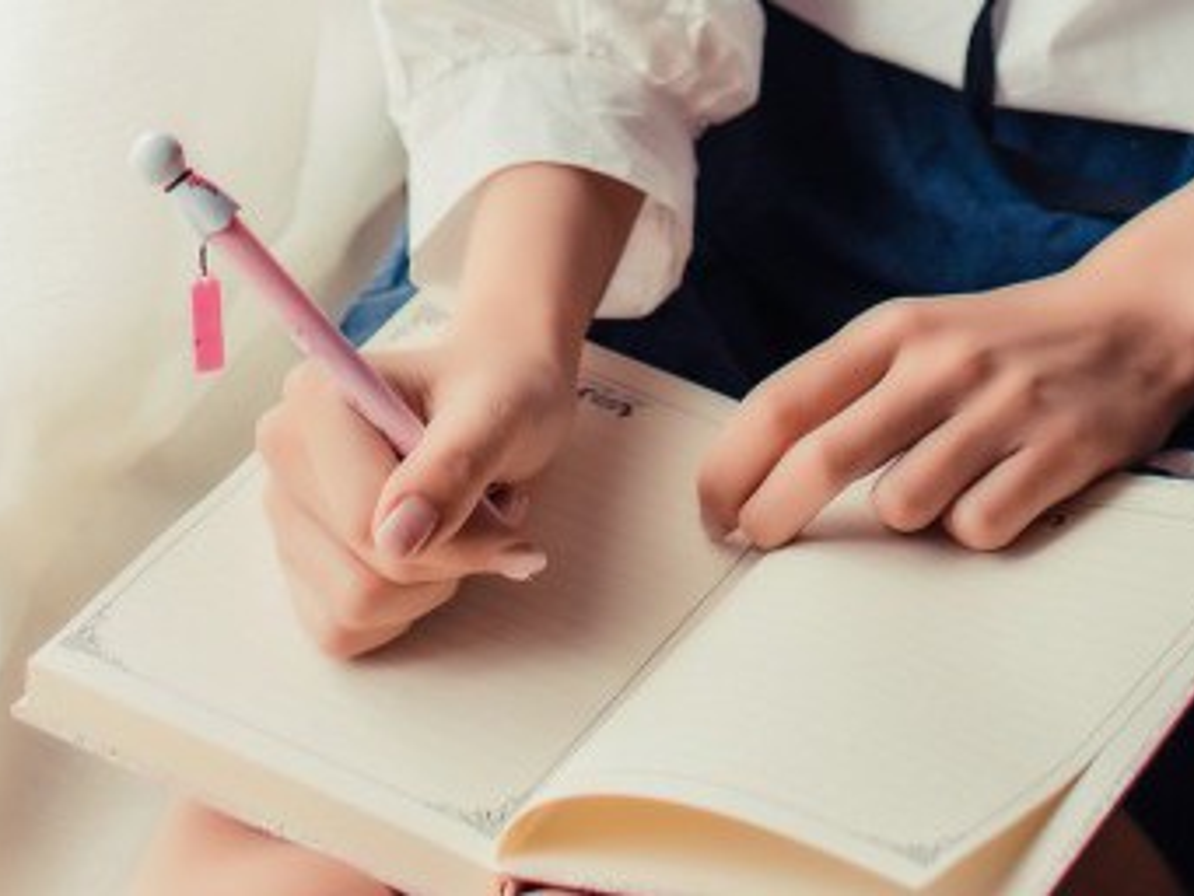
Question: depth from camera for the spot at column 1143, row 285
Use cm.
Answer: Around 103.0 cm.

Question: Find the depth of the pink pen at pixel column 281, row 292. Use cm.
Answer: Around 92.8 cm.

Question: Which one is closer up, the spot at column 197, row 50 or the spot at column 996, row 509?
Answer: The spot at column 996, row 509.

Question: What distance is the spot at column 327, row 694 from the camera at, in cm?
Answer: Around 96.6 cm.

